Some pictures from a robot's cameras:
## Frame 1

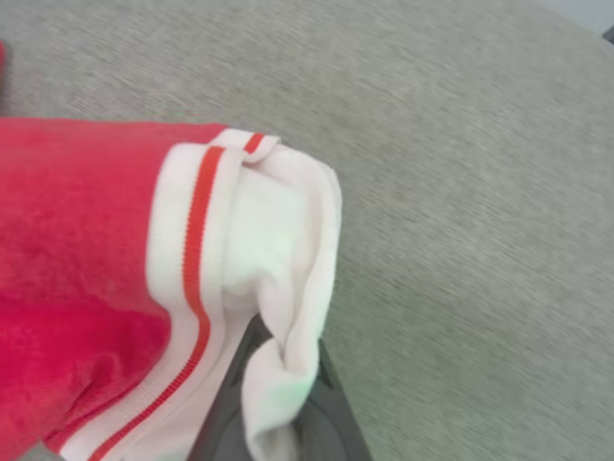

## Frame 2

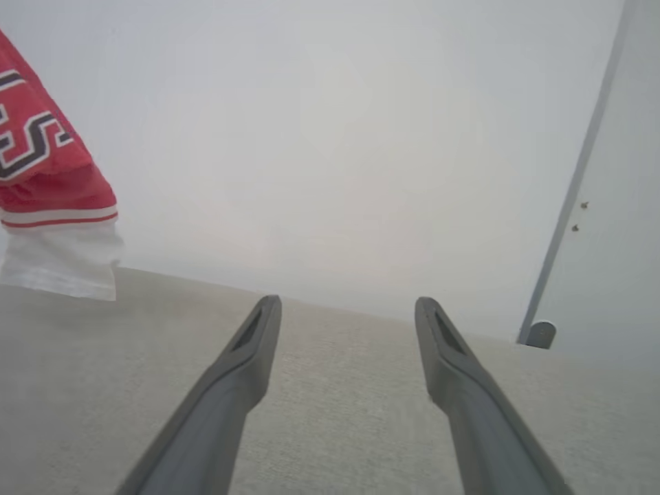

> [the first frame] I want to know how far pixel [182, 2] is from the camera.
17.9 cm
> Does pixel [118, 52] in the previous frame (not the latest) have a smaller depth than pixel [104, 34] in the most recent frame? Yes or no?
yes
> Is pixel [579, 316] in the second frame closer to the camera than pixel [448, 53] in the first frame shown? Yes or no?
no
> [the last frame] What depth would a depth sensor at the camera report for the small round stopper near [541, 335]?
59.8 cm
